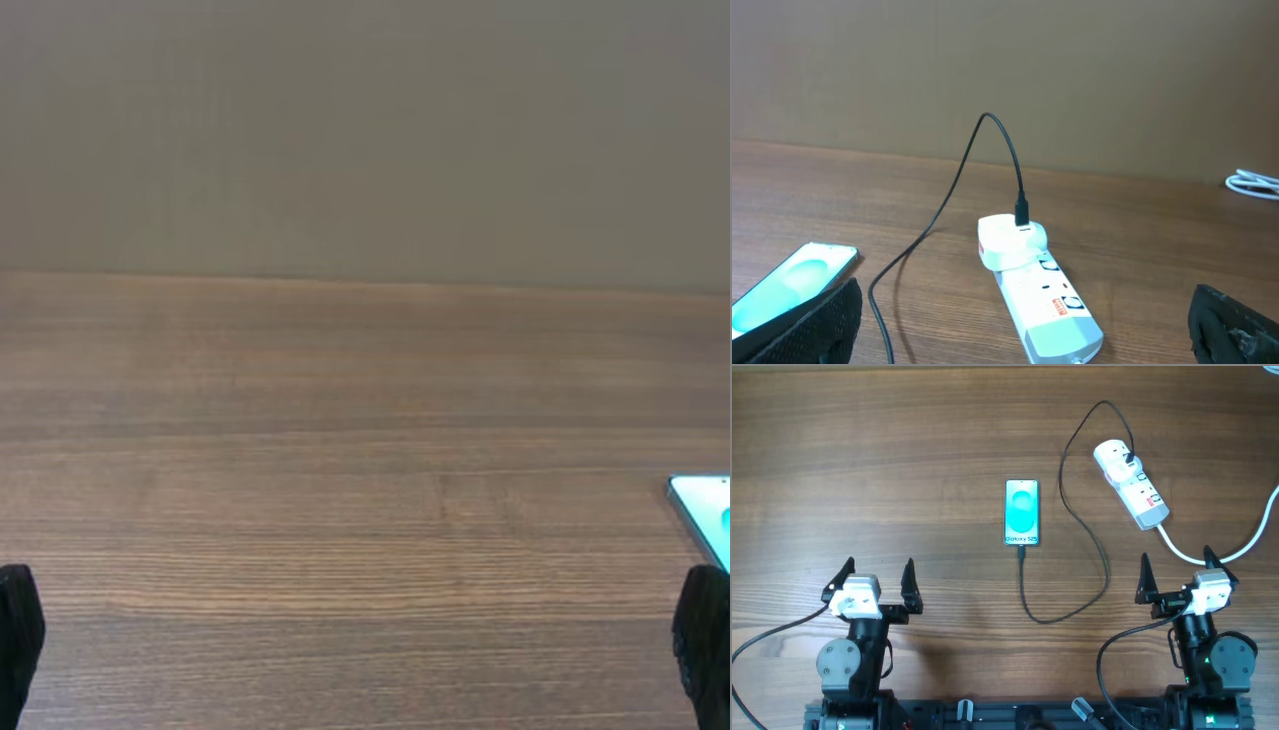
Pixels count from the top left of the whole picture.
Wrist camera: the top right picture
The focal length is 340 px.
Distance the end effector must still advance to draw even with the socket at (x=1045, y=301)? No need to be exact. Around 0.16 m to go.
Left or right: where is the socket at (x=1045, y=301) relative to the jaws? That's right.
